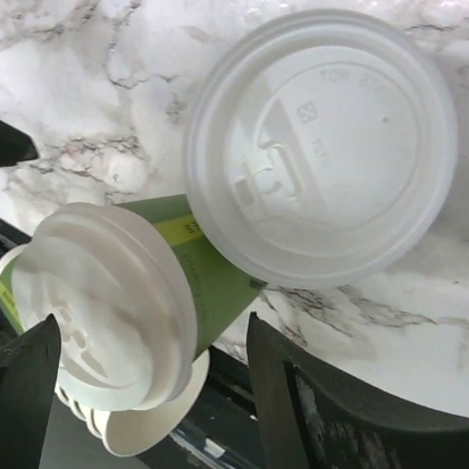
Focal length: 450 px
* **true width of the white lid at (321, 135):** 3.6 in
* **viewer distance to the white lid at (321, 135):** 6.3 in
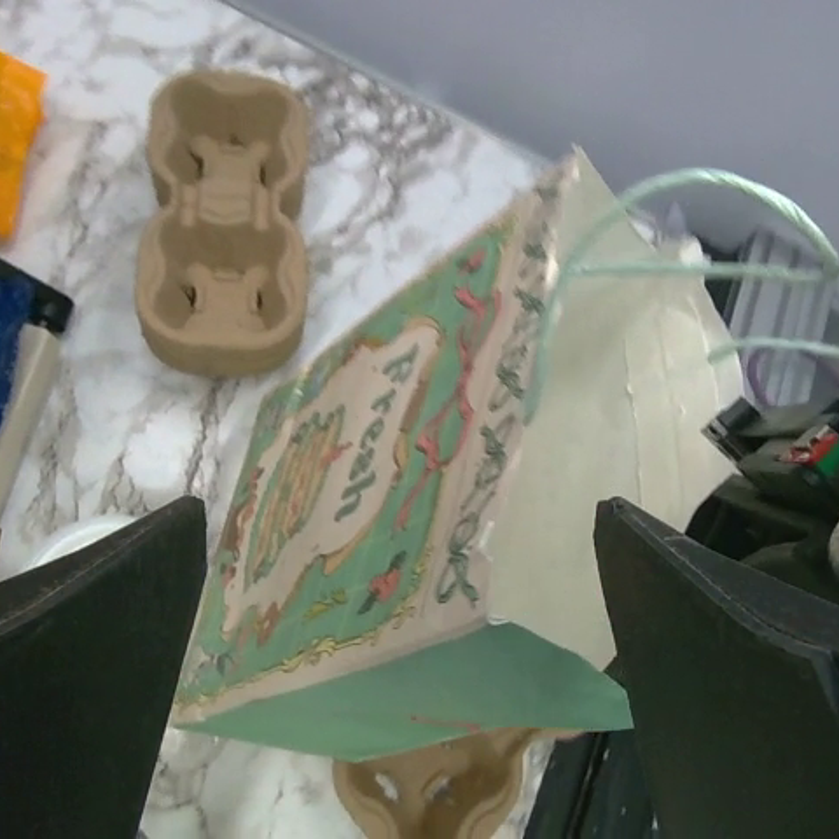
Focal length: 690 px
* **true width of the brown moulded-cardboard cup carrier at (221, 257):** 3.7 in
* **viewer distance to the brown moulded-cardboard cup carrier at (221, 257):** 18.5 in
